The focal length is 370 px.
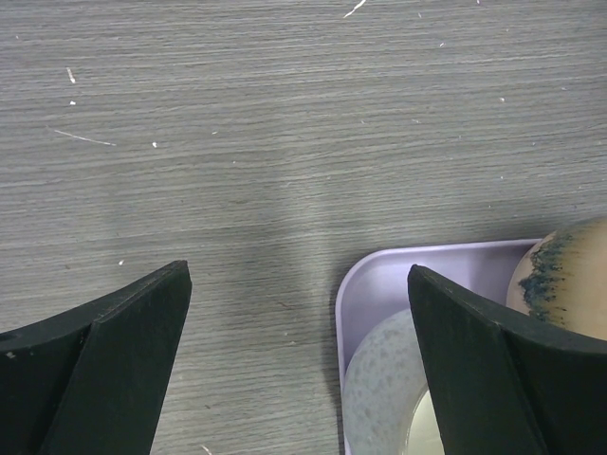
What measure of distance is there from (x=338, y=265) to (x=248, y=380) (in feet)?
0.275

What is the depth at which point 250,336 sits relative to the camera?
215 mm

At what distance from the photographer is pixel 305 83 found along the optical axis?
23.4 centimetres

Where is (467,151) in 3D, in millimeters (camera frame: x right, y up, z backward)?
(105, 50, -237)

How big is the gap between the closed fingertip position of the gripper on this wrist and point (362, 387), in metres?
0.058

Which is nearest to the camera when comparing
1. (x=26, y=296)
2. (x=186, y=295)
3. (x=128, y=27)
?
(x=186, y=295)

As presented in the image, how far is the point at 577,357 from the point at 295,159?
0.187 metres

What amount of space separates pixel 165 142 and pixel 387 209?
5.55 inches

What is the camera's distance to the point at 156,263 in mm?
216

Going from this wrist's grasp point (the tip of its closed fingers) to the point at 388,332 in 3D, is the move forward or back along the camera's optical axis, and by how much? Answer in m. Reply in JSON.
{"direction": "forward", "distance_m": 0.020}

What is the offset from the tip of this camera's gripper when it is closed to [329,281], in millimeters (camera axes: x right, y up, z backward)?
(18, -14, -72)

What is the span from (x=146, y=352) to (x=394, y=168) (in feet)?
0.582

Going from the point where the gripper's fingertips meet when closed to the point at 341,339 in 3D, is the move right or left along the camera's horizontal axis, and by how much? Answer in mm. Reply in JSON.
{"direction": "right", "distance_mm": 24}

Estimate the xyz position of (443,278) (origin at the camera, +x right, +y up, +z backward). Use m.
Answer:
(0.047, -0.017, -0.126)

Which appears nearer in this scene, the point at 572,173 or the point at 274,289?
the point at 274,289

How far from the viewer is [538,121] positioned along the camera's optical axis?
0.242 metres

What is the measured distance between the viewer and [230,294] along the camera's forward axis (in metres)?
0.217

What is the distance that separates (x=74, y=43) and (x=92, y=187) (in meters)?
0.092

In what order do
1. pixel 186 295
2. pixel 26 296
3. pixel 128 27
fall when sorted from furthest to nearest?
1. pixel 128 27
2. pixel 26 296
3. pixel 186 295

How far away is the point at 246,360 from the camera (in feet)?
0.700

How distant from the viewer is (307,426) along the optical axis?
212mm

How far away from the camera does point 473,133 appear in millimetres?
238

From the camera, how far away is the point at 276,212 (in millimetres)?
224

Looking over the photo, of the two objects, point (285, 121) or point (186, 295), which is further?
point (285, 121)

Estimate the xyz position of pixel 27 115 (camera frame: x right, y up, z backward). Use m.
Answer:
(-0.165, 0.068, -0.219)

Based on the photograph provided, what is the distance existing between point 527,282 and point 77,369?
0.626 feet

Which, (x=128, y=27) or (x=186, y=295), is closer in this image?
(x=186, y=295)
